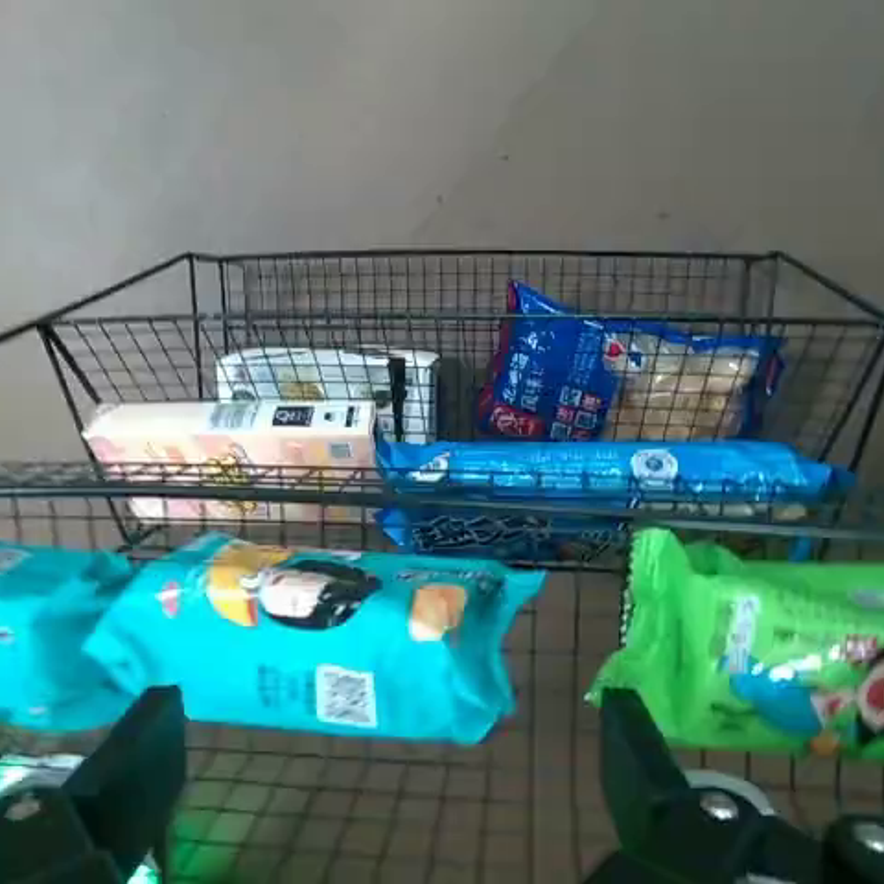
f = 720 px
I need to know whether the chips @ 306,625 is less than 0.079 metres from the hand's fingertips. Yes.
